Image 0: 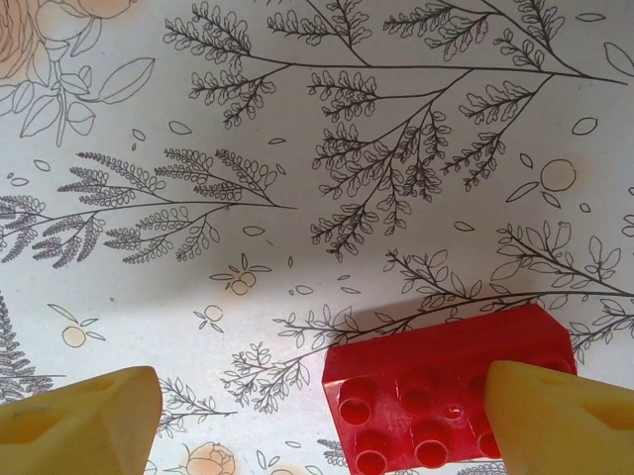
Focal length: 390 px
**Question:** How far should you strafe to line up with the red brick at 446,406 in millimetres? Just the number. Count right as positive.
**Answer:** +32

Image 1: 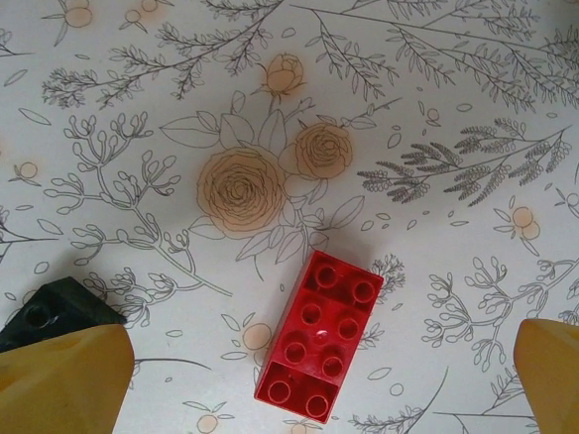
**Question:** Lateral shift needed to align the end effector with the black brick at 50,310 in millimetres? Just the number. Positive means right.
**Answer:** -100

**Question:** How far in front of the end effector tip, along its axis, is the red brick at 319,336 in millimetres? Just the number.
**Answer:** 47

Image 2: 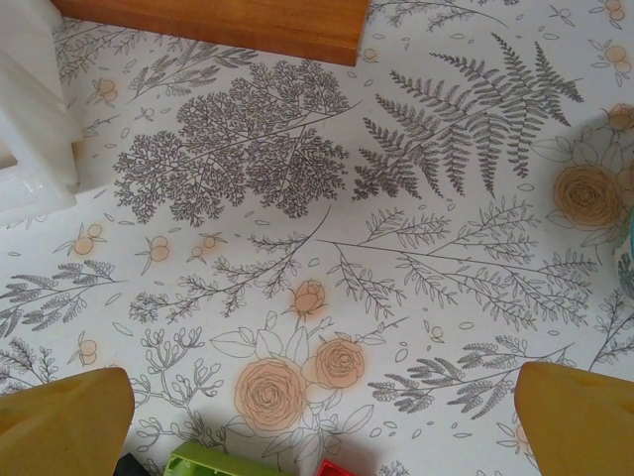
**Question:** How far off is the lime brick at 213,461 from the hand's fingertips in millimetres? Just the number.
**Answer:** 131

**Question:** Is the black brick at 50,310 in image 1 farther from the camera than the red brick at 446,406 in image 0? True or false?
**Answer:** true

